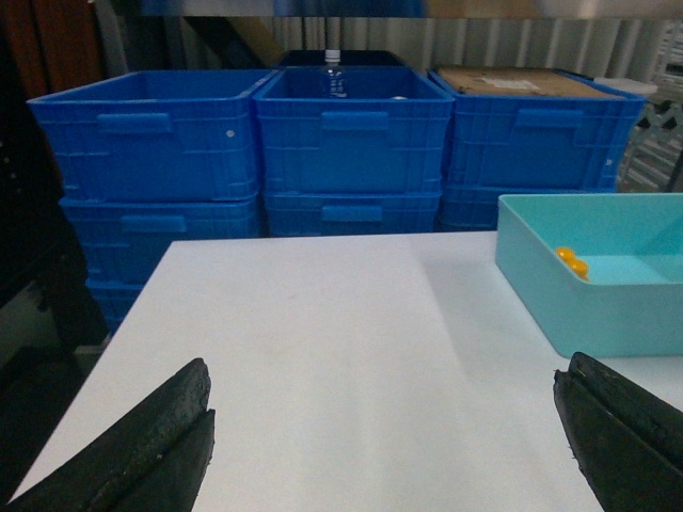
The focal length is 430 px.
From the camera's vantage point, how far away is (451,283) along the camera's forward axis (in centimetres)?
59.7

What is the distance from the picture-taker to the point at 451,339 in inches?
19.36

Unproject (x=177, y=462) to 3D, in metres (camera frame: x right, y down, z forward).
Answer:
(-0.034, 0.039, 0.084)

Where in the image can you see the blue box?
[598, 309]

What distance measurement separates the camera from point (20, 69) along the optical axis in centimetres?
102.8

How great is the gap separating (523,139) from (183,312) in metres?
0.61

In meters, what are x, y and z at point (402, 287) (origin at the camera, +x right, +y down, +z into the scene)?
(0.073, 0.029, 0.590)

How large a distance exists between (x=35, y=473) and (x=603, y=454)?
421 millimetres

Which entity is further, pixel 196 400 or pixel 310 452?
pixel 310 452

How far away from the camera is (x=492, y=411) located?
1.319 ft

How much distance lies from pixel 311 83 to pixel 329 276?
2.028 ft

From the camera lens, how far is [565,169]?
770 mm

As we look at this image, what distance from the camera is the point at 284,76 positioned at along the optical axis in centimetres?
95.6

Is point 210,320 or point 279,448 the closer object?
point 279,448

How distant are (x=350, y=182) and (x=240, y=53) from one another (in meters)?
0.94

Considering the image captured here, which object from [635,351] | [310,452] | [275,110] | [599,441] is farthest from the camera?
[275,110]

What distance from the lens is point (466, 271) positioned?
0.62 meters

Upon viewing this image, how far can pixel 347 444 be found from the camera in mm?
371
